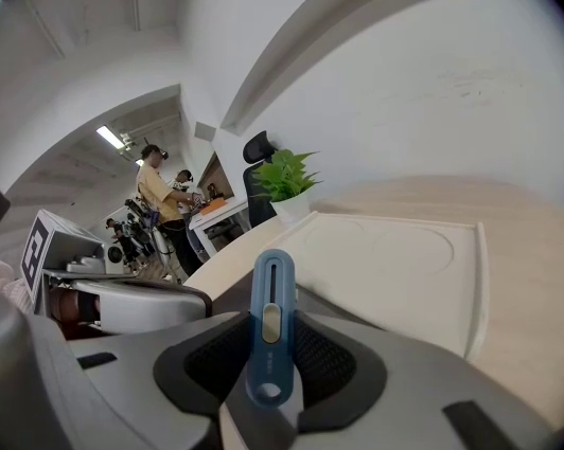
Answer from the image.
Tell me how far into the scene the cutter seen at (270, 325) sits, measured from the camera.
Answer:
That's 0.095m.
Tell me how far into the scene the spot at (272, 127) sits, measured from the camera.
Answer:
That's 1.027m.
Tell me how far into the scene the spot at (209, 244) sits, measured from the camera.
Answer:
That's 1.306m.
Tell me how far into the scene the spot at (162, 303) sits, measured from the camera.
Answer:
That's 0.080m.
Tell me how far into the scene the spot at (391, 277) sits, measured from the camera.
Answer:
That's 0.123m.
